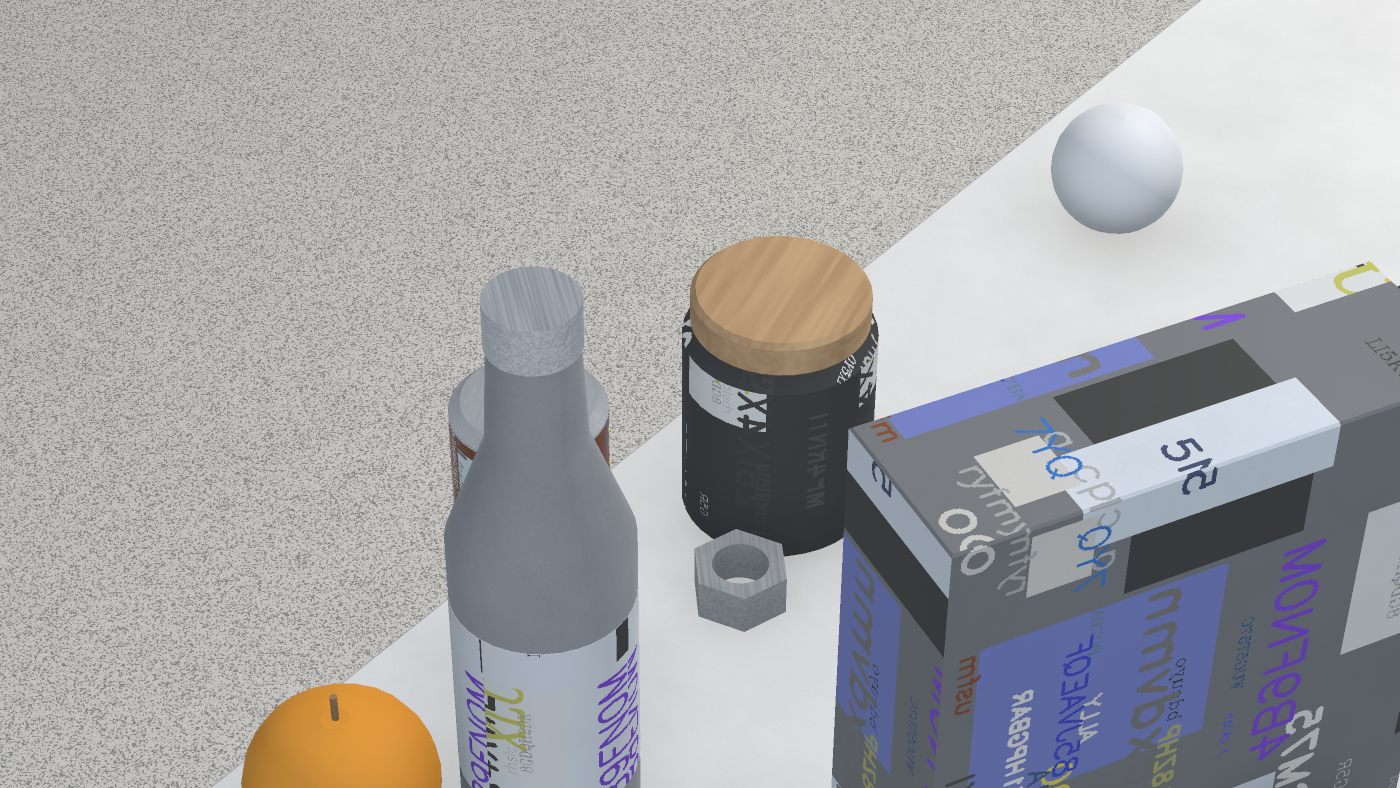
* **closer to viewer the bottle located at <542, 562> vs the nut located at <740, 597>:** The bottle.
* **the jar located at <775, 389> vs the spot at pixel <164, 673> farther:** The spot at pixel <164, 673>.
* **distance between the bottle located at <542, 562> and the jar located at <775, 389>:** 18.4 centimetres.
